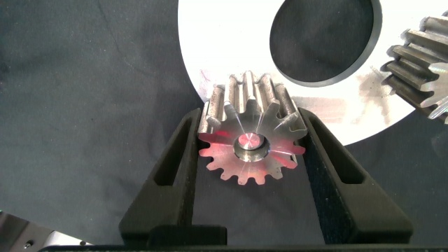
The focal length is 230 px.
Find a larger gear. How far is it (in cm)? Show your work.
Pixel: (253, 127)
Edge pixels: (205, 156), (294, 105)
Size in pixels = √((294 - 205)² + (156 - 105)²) = 103 px
Physical size ≈ 4.7 cm
Depth = focal length · physical size / size in pixels = 230 · 4.7 / 103 = 10.5 cm
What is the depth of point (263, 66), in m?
0.12
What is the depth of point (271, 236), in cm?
20.9
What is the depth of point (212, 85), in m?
0.12
